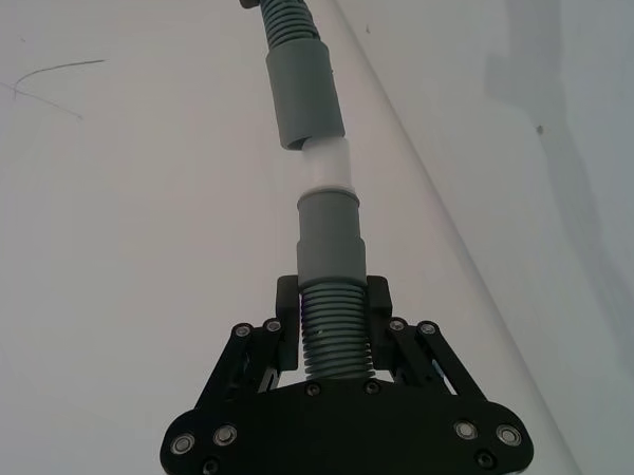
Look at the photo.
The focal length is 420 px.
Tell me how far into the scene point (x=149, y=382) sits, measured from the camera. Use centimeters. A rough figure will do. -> About 41 cm.
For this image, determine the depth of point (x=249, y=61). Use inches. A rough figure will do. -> 21 in or so.
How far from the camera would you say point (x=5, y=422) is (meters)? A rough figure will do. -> It's 0.39 m away.
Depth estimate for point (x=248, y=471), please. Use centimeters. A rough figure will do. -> Depth: 9 cm.
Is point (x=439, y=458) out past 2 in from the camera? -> yep
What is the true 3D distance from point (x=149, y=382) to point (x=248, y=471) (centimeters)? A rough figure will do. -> Roughly 37 cm.
